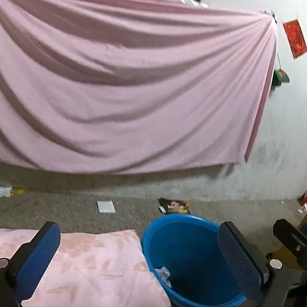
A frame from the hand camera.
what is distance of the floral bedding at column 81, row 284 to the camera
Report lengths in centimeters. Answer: 19.0 cm, roughly.
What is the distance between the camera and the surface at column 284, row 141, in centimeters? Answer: 140.0 cm.
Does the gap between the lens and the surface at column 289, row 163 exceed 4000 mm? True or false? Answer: False
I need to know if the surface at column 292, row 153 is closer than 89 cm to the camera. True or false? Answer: False
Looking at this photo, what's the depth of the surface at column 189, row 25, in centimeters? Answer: Approximately 80.0 cm.
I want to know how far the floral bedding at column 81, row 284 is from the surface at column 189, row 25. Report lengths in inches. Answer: Looks like 42.5 in.
